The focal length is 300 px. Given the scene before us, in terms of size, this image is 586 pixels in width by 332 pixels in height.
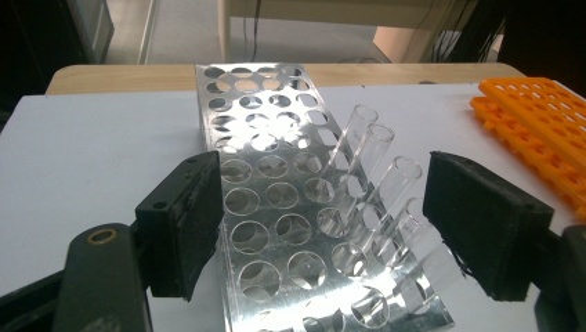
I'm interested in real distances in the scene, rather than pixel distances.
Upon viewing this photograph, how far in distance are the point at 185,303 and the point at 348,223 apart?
0.120 m

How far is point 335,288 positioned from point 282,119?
12.9 cm

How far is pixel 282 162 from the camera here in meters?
0.196

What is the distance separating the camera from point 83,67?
0.404 meters

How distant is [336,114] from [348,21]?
134.5cm

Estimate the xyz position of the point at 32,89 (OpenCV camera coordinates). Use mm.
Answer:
(-949, -281, 1085)

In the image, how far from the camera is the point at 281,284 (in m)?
0.140

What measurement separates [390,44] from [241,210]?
2.164 metres

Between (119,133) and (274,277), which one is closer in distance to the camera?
(274,277)

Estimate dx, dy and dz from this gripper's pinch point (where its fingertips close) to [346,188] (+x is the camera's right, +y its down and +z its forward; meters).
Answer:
(0.023, 0.012, 0.076)

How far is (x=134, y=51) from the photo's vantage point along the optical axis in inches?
67.31

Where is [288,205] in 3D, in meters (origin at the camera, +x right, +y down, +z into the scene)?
(-0.003, 0.022, 0.172)

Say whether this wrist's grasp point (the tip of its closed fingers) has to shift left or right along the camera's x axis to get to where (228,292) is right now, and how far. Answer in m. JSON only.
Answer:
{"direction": "left", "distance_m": 0.039}

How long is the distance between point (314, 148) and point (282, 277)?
0.312 feet

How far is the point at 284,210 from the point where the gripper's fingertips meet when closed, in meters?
0.064

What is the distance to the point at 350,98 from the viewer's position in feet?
1.309

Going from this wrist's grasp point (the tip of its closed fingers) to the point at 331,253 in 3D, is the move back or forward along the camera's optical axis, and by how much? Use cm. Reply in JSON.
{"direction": "forward", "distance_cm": 4.3}

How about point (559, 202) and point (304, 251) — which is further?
point (559, 202)

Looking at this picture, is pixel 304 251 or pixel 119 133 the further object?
pixel 119 133

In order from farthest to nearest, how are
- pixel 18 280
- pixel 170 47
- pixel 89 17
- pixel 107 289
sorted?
pixel 170 47 → pixel 89 17 → pixel 18 280 → pixel 107 289

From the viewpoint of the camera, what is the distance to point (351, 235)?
16.4 cm

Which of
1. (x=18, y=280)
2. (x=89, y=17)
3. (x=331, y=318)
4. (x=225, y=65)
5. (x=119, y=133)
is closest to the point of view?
(x=331, y=318)

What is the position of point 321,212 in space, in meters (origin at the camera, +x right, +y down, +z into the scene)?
(0.016, 0.026, 0.172)

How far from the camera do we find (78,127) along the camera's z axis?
0.294 metres

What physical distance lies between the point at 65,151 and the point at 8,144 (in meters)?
0.048

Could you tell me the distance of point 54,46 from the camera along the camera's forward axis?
1.107m

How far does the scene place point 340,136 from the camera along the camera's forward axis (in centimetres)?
22.4
